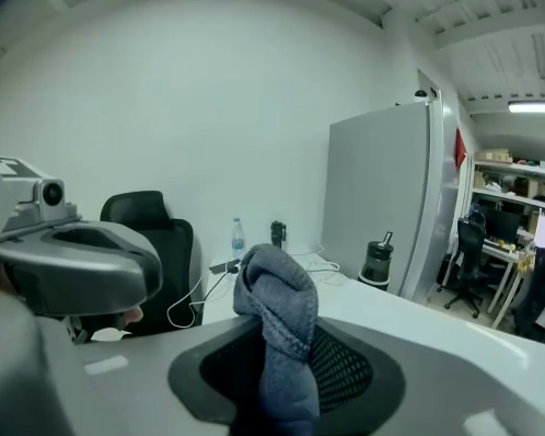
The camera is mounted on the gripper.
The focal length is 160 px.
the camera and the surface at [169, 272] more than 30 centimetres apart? yep
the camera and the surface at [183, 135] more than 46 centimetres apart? yep
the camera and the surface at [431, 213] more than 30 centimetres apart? yep
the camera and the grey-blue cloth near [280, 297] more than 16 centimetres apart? nope
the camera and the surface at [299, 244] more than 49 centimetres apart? yep
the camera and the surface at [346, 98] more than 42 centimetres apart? yep
